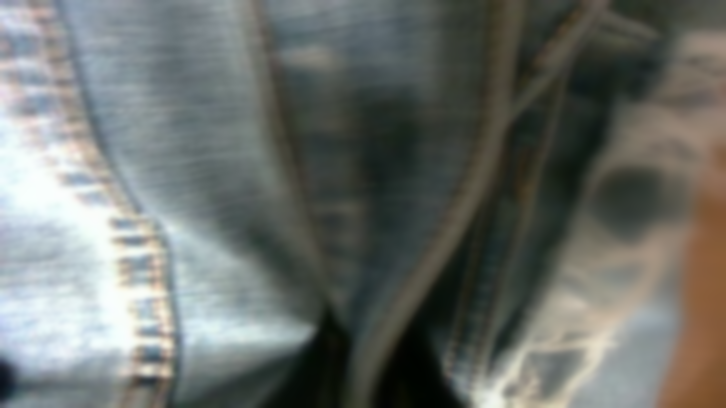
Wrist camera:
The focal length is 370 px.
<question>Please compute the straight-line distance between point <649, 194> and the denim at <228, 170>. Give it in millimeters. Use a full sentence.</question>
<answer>In the real scene, point <649, 194> and the denim at <228, 170> are separated by 95 mm, point to point.</answer>
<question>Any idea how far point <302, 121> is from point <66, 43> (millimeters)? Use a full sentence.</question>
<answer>distance from point <302, 121> to point <66, 43> is roughly 49 mm</answer>
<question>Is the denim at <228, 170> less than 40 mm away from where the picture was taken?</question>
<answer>Nope</answer>
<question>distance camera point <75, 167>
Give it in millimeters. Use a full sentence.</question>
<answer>Measured from the camera, point <75, 167> is 80 mm away.</answer>
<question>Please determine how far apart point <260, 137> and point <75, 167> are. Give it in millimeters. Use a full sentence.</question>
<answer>Point <260, 137> and point <75, 167> sit about 41 mm from each other.</answer>
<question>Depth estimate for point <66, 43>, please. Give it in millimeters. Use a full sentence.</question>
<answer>The distance between the camera and point <66, 43> comes out to 73 mm.</answer>
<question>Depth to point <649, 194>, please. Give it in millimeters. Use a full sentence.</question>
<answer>Looking through the camera, point <649, 194> is about 81 mm away.</answer>
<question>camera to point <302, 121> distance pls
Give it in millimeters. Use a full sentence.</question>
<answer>Measured from the camera, point <302, 121> is 81 mm away.</answer>
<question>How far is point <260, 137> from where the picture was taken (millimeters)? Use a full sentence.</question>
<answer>As far as I can tell, point <260, 137> is 82 mm from the camera.</answer>
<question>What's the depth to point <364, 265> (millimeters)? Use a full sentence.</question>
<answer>The depth at point <364, 265> is 86 mm.</answer>
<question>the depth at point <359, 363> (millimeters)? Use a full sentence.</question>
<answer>The distance between the lens and point <359, 363> is 73 mm.</answer>
